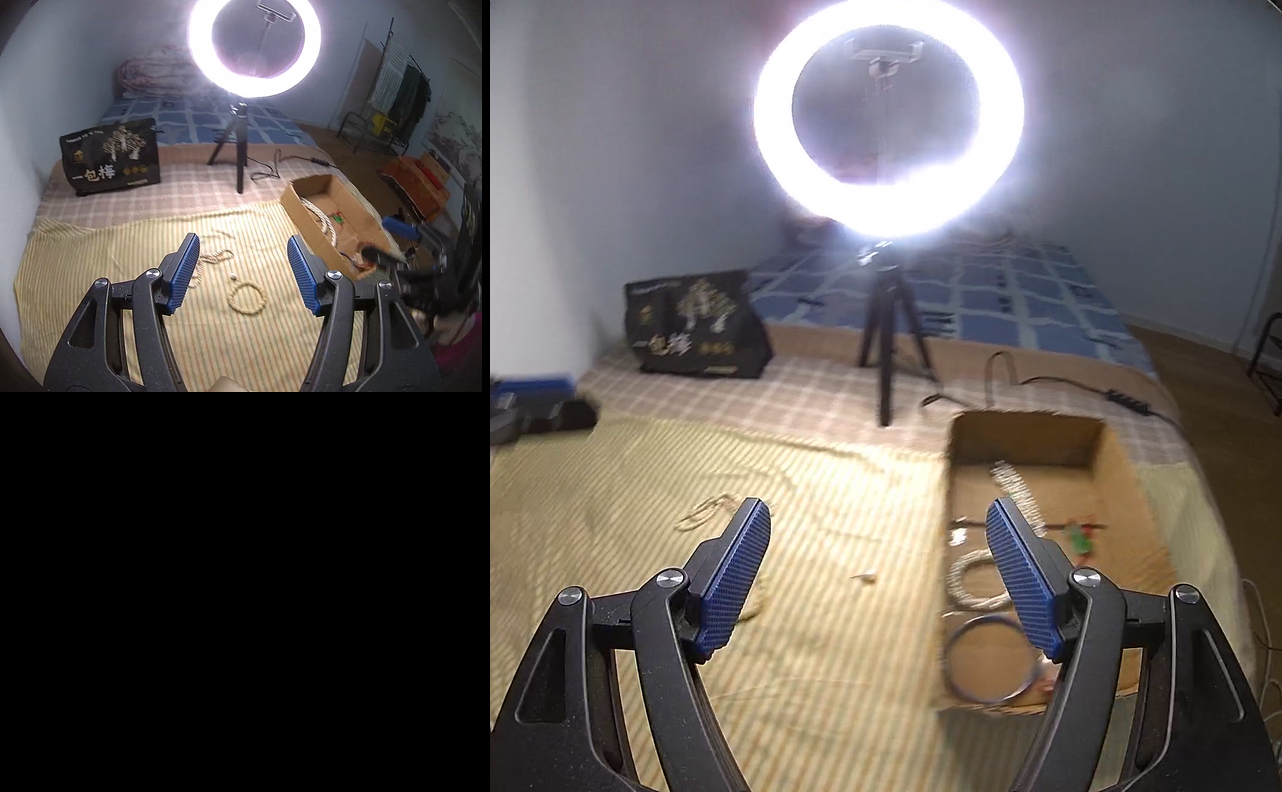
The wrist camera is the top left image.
> Ranking the black bag located at (111,157) and the box located at (318,186) by distance from the camera, which comes out farther?
The box.
> what is distance between the box located at (318,186) and point (305,256)
Approximately 42.0 centimeters.
> Am I right that point (147,201) is closer to the camera than point (247,299), or not? True or false?
False.
> Not the pixel distance, the real one: how far is point (247,299) from the black bag located at (111,157)?
Approximately 38.2 centimeters.
